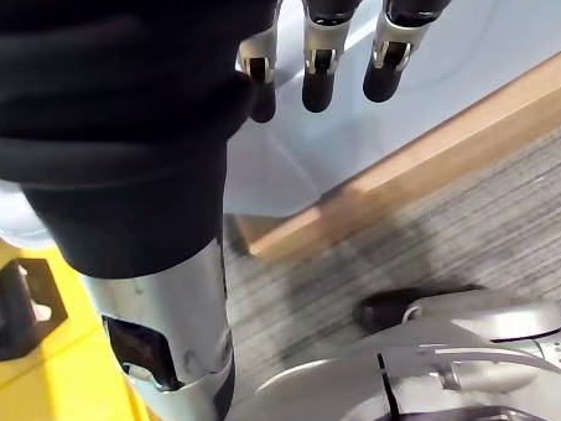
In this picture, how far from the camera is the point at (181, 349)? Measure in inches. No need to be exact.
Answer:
3
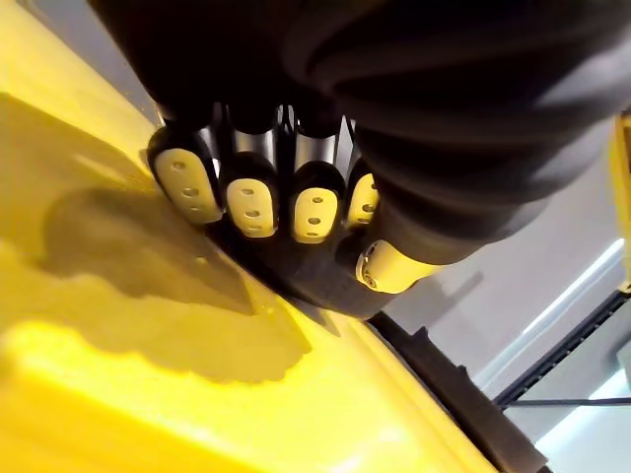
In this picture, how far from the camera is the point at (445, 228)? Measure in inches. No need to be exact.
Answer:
3
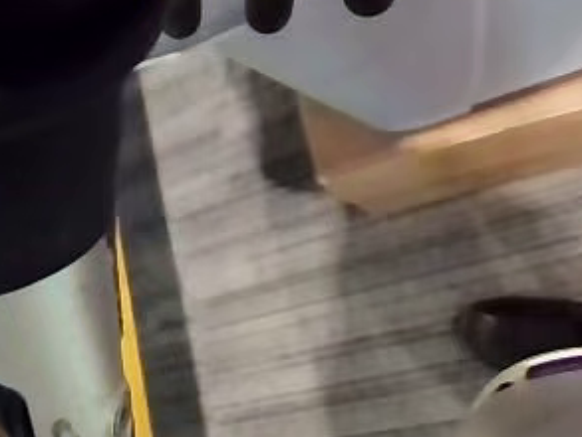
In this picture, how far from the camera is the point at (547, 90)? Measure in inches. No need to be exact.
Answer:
17
